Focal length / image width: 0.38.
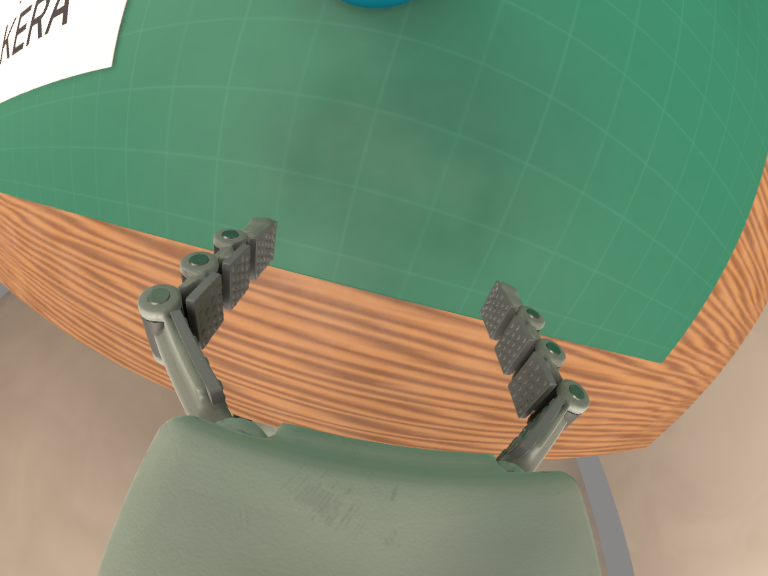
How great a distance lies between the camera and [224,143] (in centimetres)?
15.9

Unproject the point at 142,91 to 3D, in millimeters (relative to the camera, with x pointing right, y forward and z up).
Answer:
(-179, 131, 146)

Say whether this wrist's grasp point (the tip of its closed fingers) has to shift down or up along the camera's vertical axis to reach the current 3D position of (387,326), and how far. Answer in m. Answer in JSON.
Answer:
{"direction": "down", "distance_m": 0.041}

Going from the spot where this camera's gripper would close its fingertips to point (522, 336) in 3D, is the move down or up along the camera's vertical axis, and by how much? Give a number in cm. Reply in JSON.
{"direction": "down", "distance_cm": 3.1}

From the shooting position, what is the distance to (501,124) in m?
0.15

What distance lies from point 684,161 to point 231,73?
1.141 ft

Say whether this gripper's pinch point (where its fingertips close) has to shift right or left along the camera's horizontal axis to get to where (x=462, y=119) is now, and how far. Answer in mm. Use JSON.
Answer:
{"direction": "right", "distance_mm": 45}

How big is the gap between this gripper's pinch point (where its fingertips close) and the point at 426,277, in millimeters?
65

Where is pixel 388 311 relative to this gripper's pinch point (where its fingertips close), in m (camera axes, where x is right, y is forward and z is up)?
(0.003, 0.080, -0.028)

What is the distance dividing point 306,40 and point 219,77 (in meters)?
0.06

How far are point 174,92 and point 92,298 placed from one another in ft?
0.95

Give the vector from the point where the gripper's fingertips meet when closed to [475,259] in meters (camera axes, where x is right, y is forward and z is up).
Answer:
(0.063, 0.049, 0.010)

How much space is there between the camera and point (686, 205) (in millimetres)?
156

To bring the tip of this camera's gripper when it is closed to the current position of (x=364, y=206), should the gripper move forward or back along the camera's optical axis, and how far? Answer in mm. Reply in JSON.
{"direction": "forward", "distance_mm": 33}

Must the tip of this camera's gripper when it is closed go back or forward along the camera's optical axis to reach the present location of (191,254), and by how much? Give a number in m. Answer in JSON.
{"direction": "back", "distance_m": 0.057}

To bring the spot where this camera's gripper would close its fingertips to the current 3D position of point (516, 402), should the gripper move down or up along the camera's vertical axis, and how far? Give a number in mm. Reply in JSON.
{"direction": "down", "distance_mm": 56}

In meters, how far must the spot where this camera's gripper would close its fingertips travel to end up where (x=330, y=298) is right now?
0.09

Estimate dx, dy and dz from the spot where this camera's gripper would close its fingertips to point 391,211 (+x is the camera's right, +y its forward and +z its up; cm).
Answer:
(0.4, 3.4, 3.9)

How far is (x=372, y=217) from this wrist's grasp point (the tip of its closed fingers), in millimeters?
51

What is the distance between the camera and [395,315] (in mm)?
231
